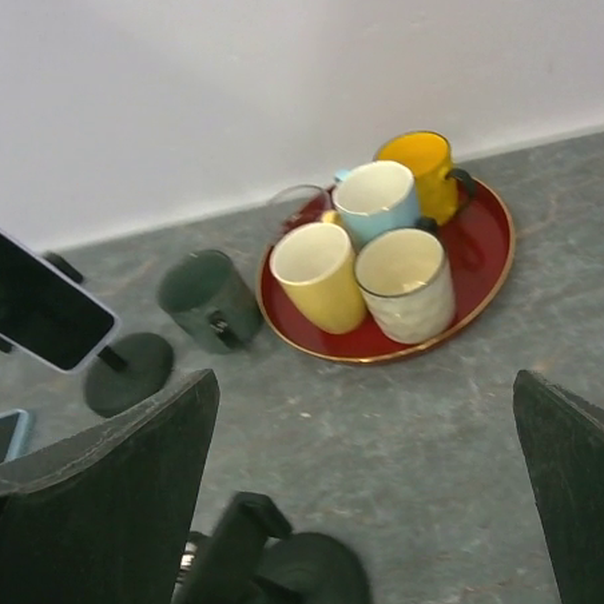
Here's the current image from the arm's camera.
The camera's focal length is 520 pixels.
To separate the phone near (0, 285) from the gripper, is it good advice to move the phone toward the camera image's left?
Answer:
yes
On which side should I place a label so it sits over the phone, left or right?
Answer:
left
